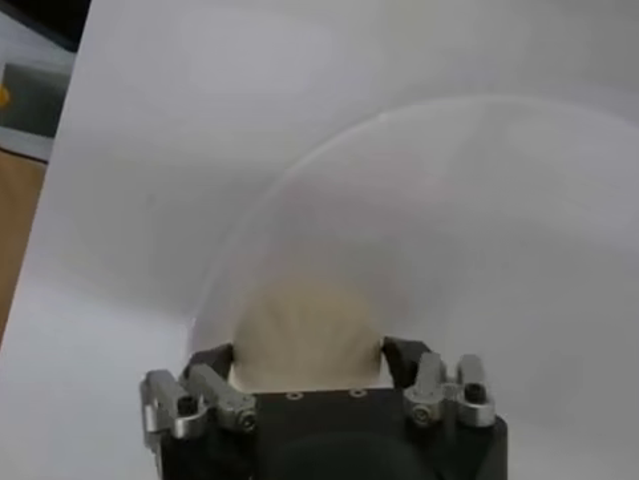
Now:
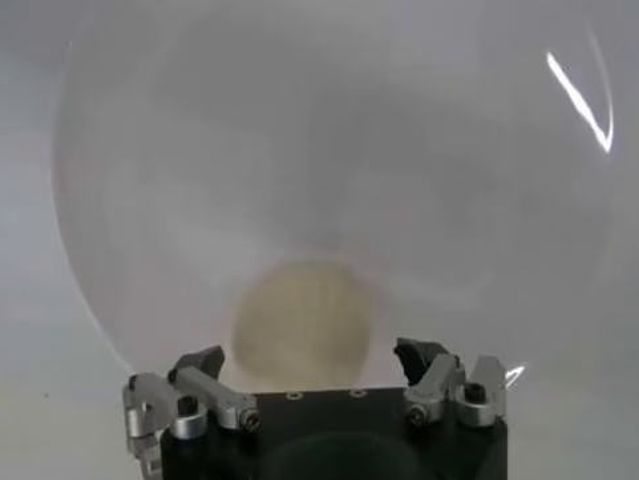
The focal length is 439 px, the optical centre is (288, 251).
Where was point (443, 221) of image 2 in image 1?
[590, 439]
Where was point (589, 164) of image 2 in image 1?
out of view
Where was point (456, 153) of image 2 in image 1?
[598, 362]
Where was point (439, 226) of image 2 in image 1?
[586, 446]
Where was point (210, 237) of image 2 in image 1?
hidden
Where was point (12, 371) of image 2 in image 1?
out of view
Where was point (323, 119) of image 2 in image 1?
[443, 333]
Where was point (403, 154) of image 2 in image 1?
[535, 366]
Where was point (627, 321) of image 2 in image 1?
out of view
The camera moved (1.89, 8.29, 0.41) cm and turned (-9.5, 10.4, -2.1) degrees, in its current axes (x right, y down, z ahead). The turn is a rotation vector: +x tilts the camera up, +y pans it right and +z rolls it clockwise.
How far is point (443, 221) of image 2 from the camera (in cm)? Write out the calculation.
Same point in image 1: (590, 439)
Lens distortion: small
Corrected for the turn = (590, 439) rotated by (9.5, -10.4, 2.1) degrees = (468, 353)
Disparity in y = 353 - 221 = 132 px
Pixels from centre = 353 - 251 = 102 px
Depth = (focal length * move down - pixels from centre * move ahead) / disparity = (439 * 8.29 - 102 * 0.41) / 132 = (3639.31 - 41.82) / 132 = 3597.49 / 132 = 27.3 cm
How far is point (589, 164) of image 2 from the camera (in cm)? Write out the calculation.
Same point in image 1: out of view, so can't triangulate
Depth ≈ 27.5 cm
